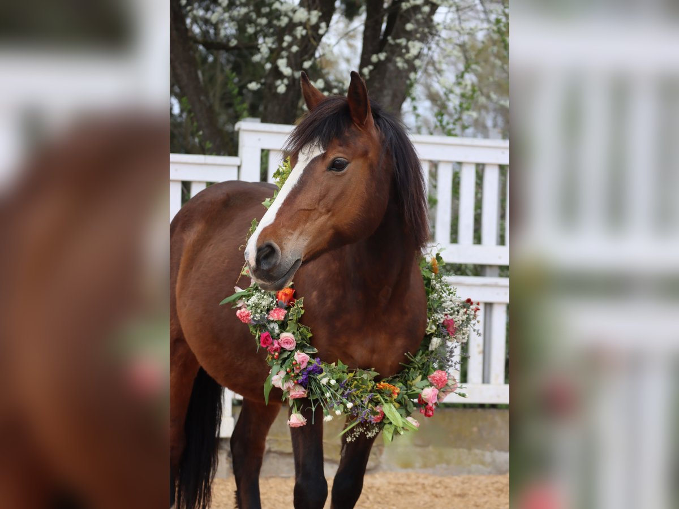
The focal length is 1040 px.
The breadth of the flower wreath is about 2.5 feet.
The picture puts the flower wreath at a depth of 10.0 feet.
